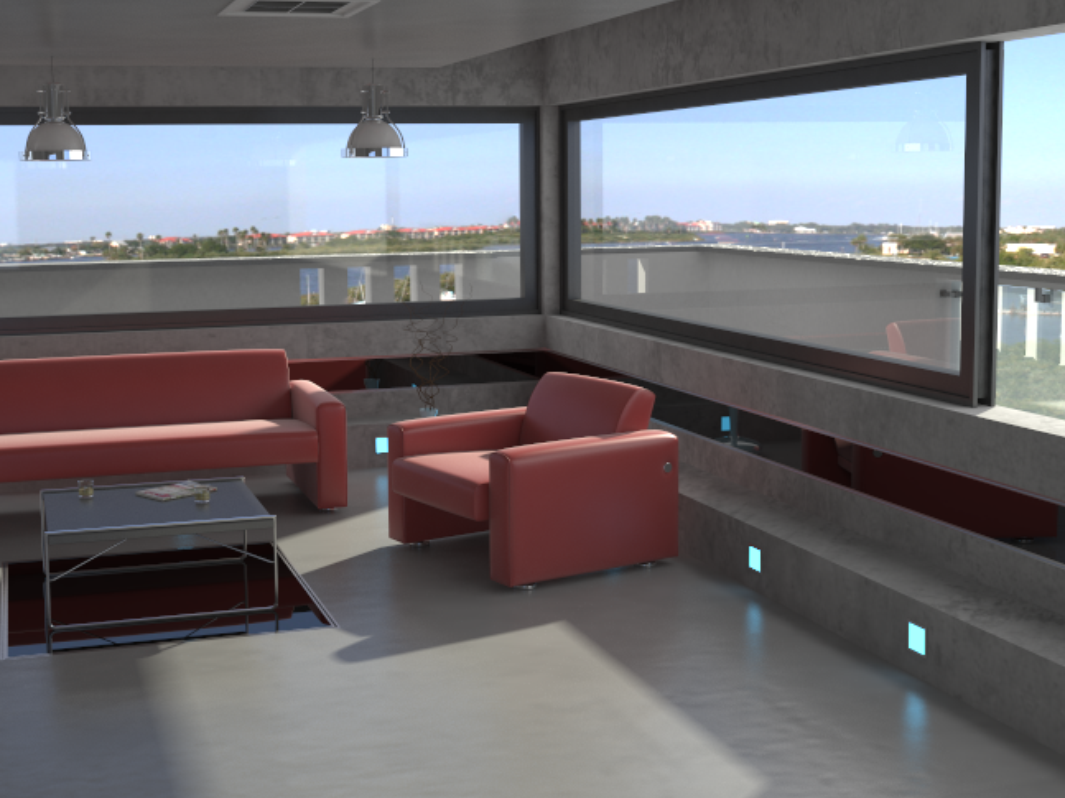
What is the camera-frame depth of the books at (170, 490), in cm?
720.4
